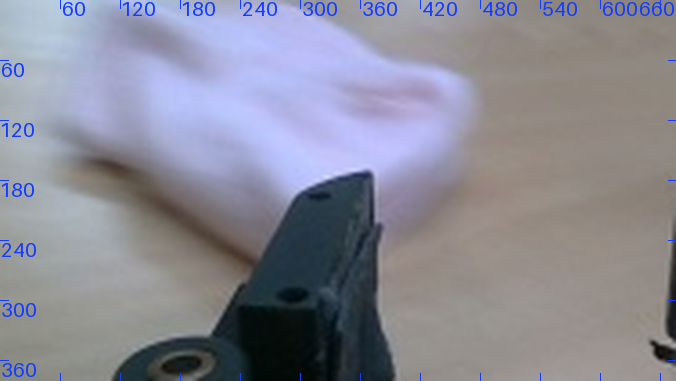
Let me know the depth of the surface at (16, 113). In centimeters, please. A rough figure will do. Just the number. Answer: 21
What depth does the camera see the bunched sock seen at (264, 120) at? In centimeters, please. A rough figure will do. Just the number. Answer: 19
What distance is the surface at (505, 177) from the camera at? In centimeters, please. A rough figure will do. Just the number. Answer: 23
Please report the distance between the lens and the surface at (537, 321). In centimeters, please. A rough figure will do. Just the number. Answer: 19
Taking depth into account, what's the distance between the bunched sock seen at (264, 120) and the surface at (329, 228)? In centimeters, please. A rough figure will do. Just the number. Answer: 11
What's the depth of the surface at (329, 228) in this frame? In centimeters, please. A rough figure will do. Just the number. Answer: 9
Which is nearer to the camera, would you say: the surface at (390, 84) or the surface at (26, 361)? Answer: surface at (26, 361)
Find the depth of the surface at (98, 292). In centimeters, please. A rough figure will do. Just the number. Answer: 17
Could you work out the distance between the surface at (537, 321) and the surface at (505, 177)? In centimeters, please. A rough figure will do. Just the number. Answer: 6
